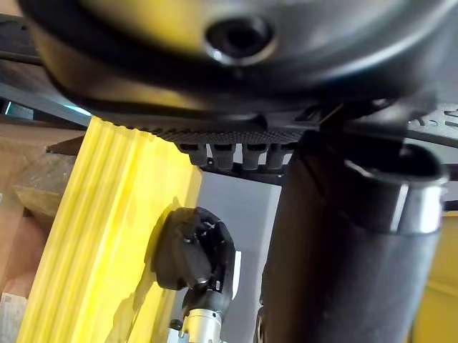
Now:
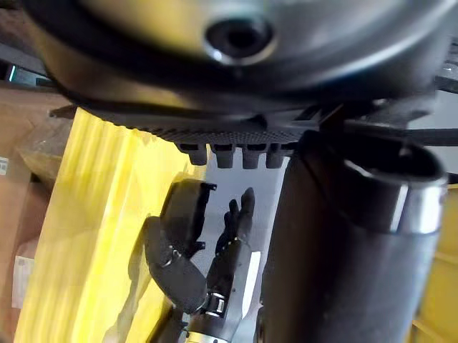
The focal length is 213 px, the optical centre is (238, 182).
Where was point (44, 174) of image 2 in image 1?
[37, 209]
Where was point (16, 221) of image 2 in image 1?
[5, 257]
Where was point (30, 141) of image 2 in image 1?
[25, 177]
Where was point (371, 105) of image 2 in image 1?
on the gripper
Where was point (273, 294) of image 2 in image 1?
on the gripper
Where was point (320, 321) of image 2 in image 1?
on the gripper
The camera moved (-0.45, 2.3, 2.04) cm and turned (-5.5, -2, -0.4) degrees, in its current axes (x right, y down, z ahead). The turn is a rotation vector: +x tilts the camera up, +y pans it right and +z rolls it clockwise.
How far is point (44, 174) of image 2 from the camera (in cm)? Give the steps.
Match in image 1: (37, 209)
Lens distortion: small
Corrected for the turn = (37, 209) rotated by (5.5, 2, 0.4) degrees = (52, 187)
Shift in y = 187 - 174 = 13 px
Pixels from centre = 187 - 182 = 5 px
Depth = (focal length * move down - pixels from centre * move ahead) / shift = (213 * 2.3 - 5 * 2.04) / 13 = (489.9 - 10.2) / 13 = 479.7 / 13 = 36.9 cm
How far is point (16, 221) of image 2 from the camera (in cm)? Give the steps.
Match in image 1: (5, 257)
Lens distortion: too large to triangulate
Estimated depth ≈ 37.8 cm
